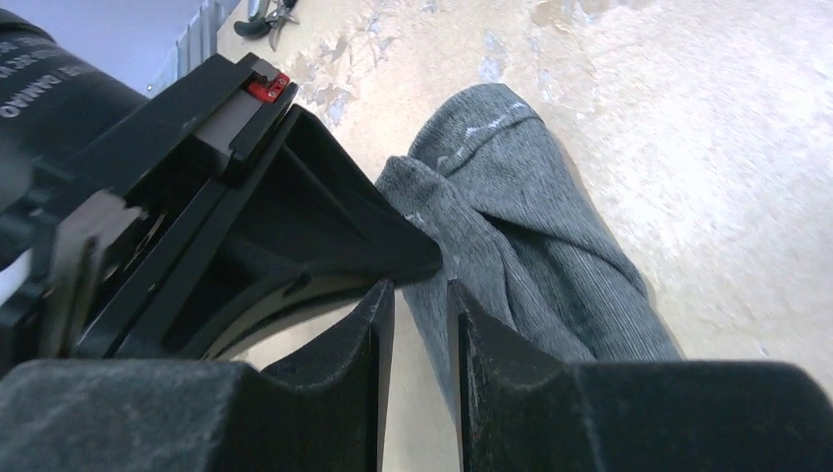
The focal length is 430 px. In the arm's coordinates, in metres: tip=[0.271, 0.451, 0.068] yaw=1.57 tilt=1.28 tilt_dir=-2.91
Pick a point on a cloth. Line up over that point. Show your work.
Cloth: at (481, 186)
Where the gripper would land: (419, 286)
Error right in the picture ~ 0.018 m
Error up in the picture ~ 0.038 m
Picture right, in the arm's axes = (cos(yaw), sin(yaw)) = (cos(1.57), sin(1.57)) = (0.001, 1.000)
Picture up, in the arm's axes = (-sin(yaw), cos(yaw)) = (-1.000, 0.001)
Move = error right * picture right + error up * picture up = 0.018 * (0.001, 1.000) + 0.038 * (-1.000, 0.001) = (-0.038, 0.018) m
Goal = tip + move = (0.271, 0.451) + (-0.038, 0.018) = (0.233, 0.469) m
Distance to move = sqrt((-0.038)**2 + 0.018**2) = 0.042 m
Lined up to begin with (within 0.02 m)? 0.042 >= 0.02, so no
